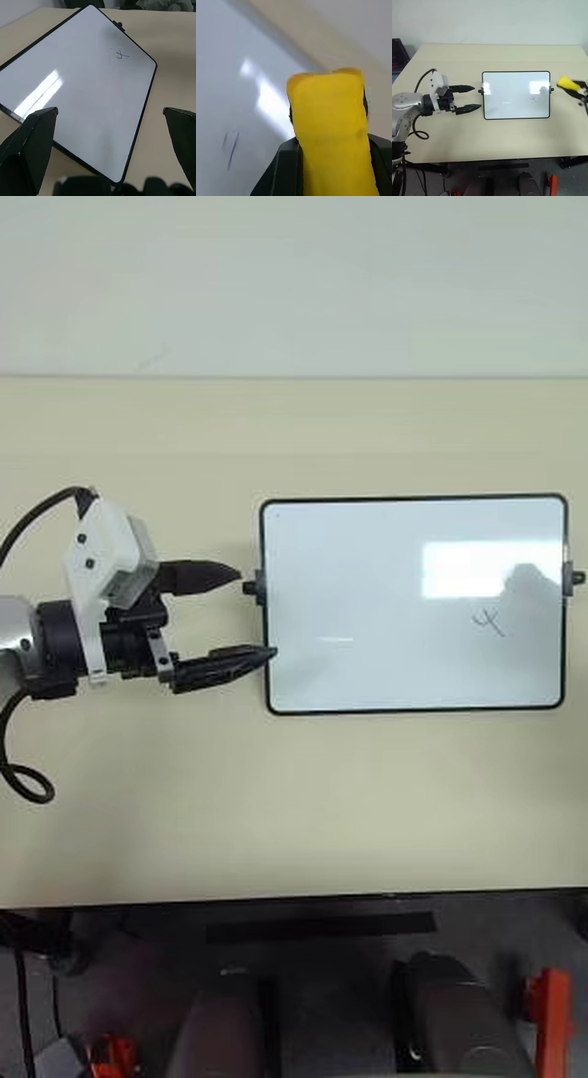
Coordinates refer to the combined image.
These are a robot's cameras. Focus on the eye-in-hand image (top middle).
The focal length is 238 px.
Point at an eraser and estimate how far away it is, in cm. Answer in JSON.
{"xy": [334, 159], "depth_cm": 7.6}
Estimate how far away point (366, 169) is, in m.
0.076
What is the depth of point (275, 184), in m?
0.066
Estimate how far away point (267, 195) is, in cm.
6.4
